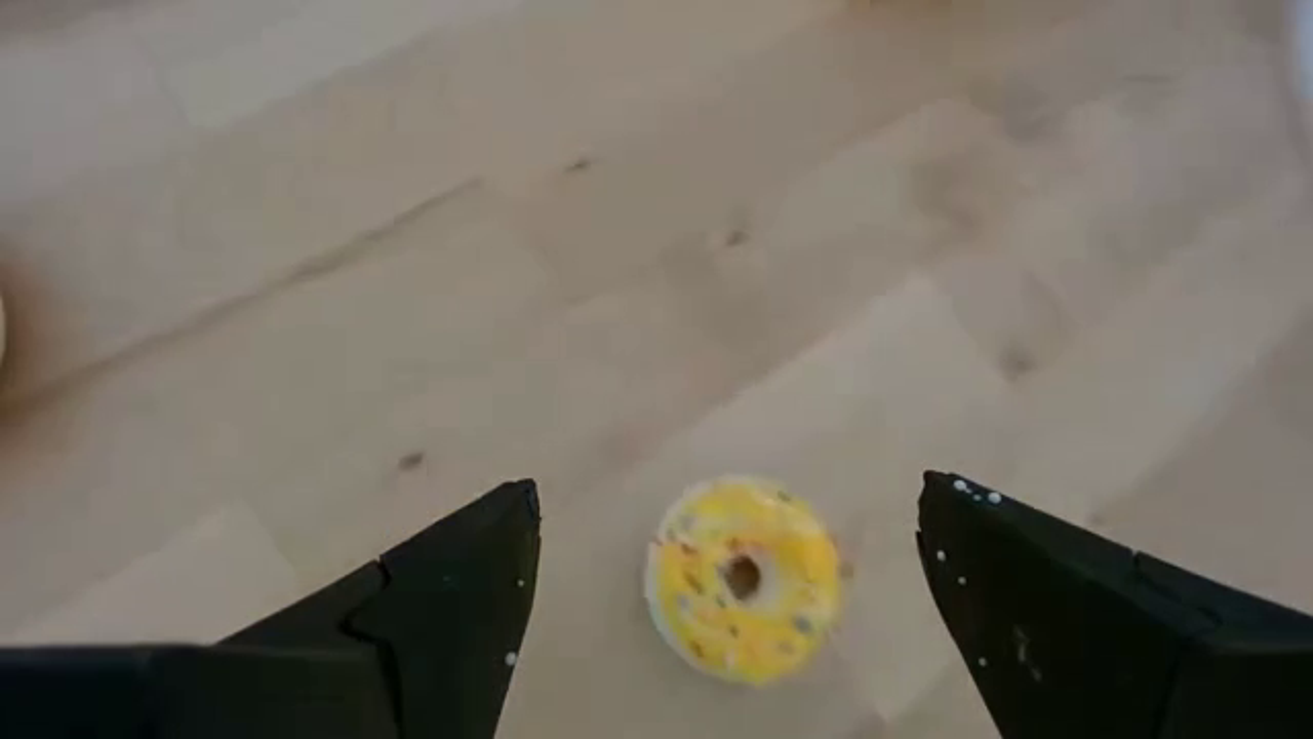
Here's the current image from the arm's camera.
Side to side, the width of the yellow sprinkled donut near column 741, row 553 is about 5 cm.
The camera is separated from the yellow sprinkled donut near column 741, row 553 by 17 cm.
